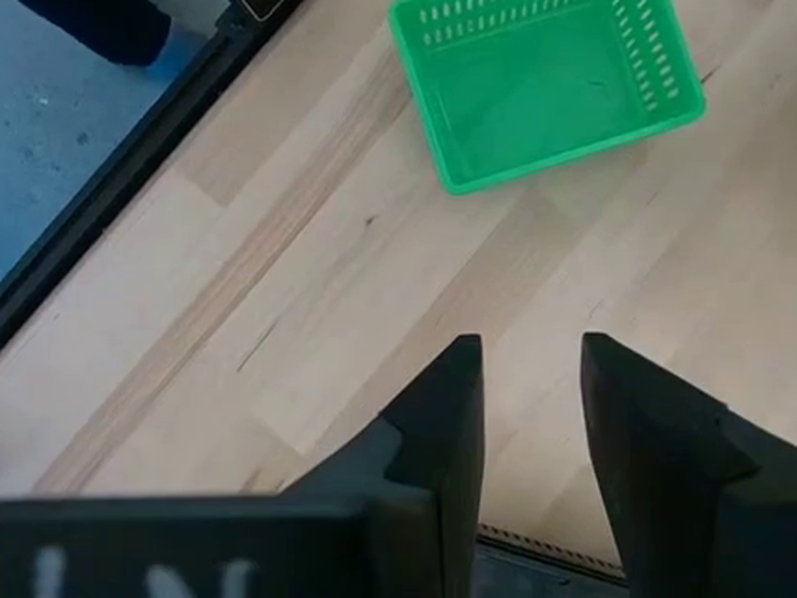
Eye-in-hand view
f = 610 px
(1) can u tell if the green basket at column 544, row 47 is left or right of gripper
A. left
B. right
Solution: B
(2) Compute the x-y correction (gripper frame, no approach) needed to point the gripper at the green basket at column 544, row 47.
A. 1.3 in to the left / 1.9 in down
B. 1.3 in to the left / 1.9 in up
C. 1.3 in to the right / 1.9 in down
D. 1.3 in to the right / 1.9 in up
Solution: D
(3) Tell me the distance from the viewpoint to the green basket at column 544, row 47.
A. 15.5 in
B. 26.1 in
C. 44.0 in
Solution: A
